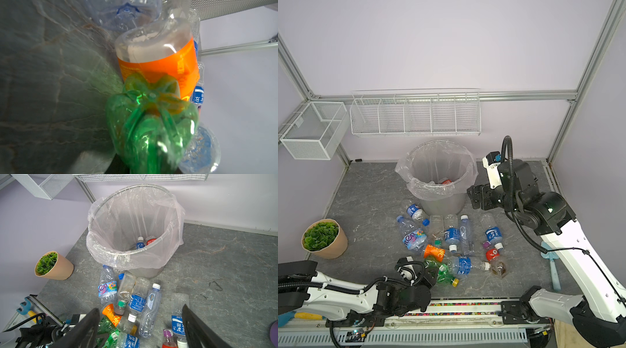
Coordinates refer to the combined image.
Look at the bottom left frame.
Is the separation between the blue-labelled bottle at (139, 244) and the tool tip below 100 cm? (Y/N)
Y
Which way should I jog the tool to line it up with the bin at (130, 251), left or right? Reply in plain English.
Relative to my fingers, the bin at (130, 251) is on my left.
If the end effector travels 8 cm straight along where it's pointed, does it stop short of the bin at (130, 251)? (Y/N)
Y
